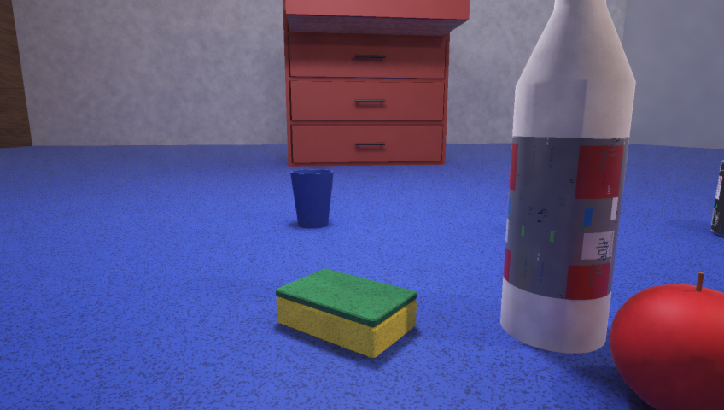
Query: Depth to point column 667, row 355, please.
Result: Around 21.1cm
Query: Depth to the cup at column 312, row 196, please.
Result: Around 64.0cm
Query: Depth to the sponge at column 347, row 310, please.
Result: Around 29.8cm
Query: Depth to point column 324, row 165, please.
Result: Around 164.8cm
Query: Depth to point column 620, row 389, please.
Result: Around 25.7cm
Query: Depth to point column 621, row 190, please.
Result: Around 28.8cm
